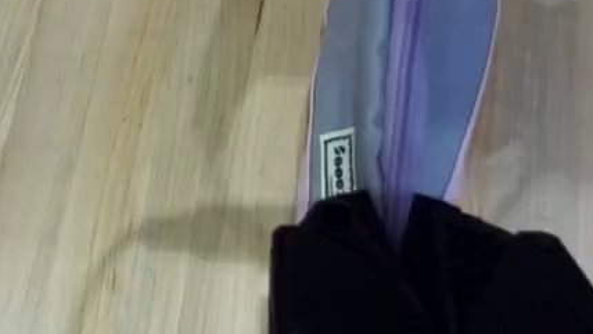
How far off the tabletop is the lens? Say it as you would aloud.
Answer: Twenty-eight centimetres
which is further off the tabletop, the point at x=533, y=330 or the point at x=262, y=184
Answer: The point at x=533, y=330
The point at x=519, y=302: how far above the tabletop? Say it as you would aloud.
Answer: Eighteen centimetres
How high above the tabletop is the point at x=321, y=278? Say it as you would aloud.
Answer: Eighteen centimetres
